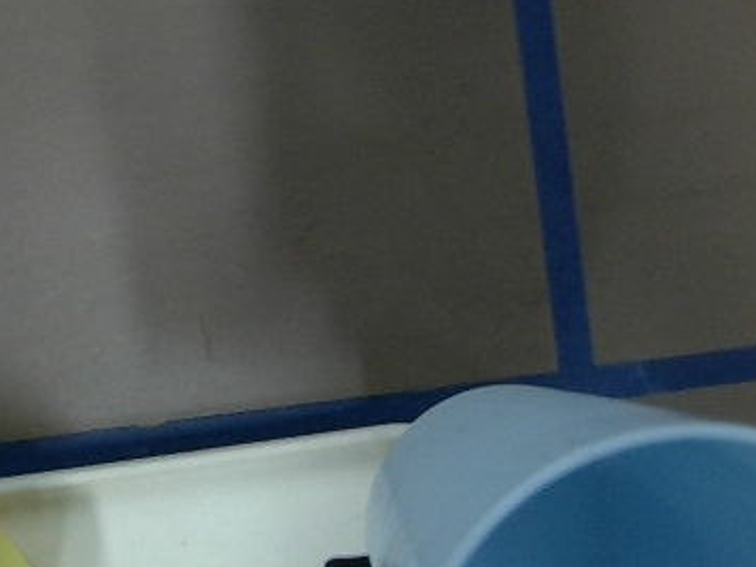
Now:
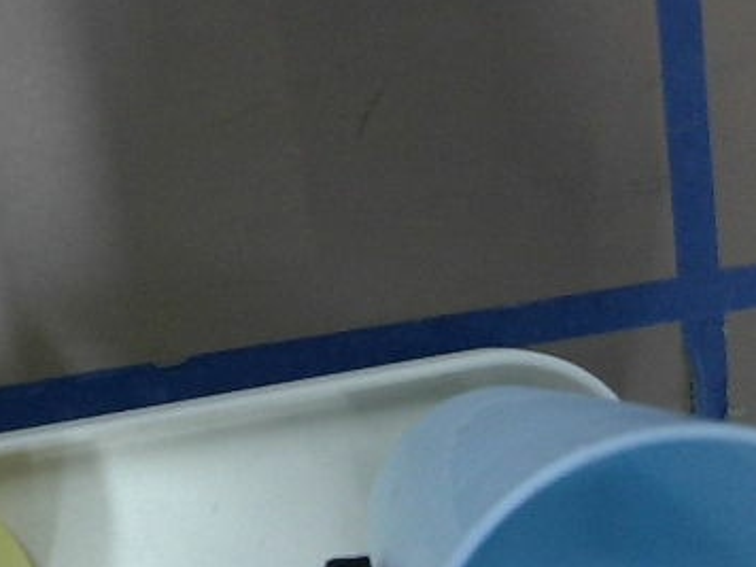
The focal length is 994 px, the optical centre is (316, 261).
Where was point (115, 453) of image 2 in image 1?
[106, 495]
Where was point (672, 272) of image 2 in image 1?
[554, 367]
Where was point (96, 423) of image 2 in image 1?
[92, 471]
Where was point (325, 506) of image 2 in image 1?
[270, 546]
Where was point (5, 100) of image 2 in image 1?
[34, 224]
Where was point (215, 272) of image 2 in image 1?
[187, 357]
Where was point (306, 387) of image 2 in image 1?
[256, 449]
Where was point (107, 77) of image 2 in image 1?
[109, 208]
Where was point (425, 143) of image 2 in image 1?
[352, 261]
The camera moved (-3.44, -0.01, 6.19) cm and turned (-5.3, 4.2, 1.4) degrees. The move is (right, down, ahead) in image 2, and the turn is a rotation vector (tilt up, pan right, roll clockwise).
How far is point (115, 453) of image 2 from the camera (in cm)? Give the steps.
In image 1: (106, 495)
Lens distortion: small
Corrected for the turn = (106, 495) rotated by (5.3, -4.2, -1.4) degrees = (38, 409)
Parallax in x = 38 − 115 = -77 px
Pixels from centre = 38 − 316 = -278 px
Depth = (focal length × move right − pixels from centre × move ahead) ÷ parallax = (994 × (-3.44) − (-278) × 6.19) ÷ (-77) = (-3419.36 − (-1720.82)) ÷ (-77) = -1698.54 ÷ (-77) = 22.1 cm
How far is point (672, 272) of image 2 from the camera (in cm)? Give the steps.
In image 1: (554, 367)
Lens distortion: small
Corrected for the turn = (554, 367) rotated by (5.3, -4.2, -1.4) degrees = (478, 269)
Parallax in x = 478 − 672 = -194 px
Pixels from centre = 478 − 316 = 162 px
Depth = (focal length × move right − pixels from centre × move ahead) ÷ parallax = (994 × (-3.44) − 162 × 6.19) ÷ (-194) = (-3419.36 − 1002.78) ÷ (-194) = -4422.14 ÷ (-194) = 22.8 cm
